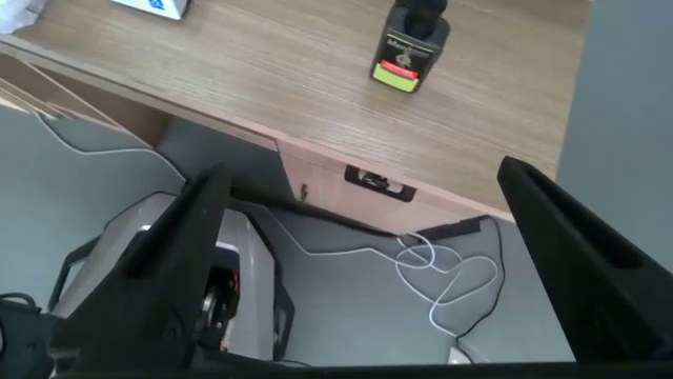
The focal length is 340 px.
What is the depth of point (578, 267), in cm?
8.0
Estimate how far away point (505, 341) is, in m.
1.087
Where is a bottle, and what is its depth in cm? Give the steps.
Position in the image: (416, 30)
Edges: (382, 29), (440, 52)
Apparent size = sqrt((440 - 382)**2 + (52 - 29)**2) = 62 px
Real size ~ 6.2 cm
Distance from the camera = focal length * real size / apparent size = 340 * 6.2 / 62 = 34.0 cm
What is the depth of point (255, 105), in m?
0.415
